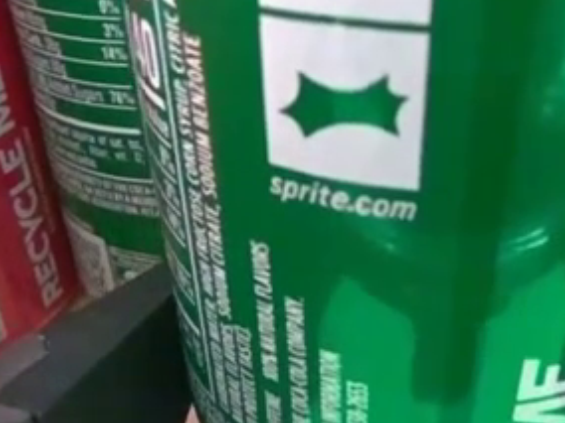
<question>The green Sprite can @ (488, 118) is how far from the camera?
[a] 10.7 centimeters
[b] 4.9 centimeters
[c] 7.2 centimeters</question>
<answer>[b]</answer>
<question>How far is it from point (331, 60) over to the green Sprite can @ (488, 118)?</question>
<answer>1.3 centimeters</answer>
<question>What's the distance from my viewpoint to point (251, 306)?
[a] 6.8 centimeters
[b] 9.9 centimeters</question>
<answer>[a]</answer>
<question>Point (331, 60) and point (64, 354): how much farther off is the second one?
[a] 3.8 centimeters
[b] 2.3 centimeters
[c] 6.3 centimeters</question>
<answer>[b]</answer>
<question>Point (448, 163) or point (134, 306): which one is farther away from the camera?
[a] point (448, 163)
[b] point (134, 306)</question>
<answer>[b]</answer>
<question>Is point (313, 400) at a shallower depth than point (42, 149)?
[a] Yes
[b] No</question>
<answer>[a]</answer>
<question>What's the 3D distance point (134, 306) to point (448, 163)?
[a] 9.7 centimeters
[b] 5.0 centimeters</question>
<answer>[b]</answer>
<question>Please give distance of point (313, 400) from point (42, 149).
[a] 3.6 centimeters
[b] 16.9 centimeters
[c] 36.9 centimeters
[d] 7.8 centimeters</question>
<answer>[d]</answer>
